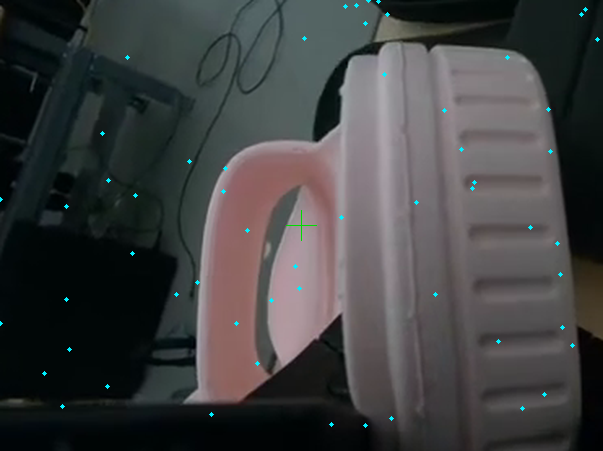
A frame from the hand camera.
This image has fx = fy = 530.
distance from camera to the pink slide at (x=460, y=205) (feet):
0.2
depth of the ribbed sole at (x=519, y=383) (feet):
0.2
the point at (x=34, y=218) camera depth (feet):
7.8
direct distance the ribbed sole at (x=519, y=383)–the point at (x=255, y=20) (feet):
8.5
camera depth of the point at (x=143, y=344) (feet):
7.5
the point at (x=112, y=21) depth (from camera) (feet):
13.3
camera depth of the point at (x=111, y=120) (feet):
9.4
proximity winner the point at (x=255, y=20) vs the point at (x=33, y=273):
point at (x=33, y=273)
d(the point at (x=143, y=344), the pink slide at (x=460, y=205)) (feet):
7.7
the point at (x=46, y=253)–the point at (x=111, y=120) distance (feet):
3.1
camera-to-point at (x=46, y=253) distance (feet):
7.1
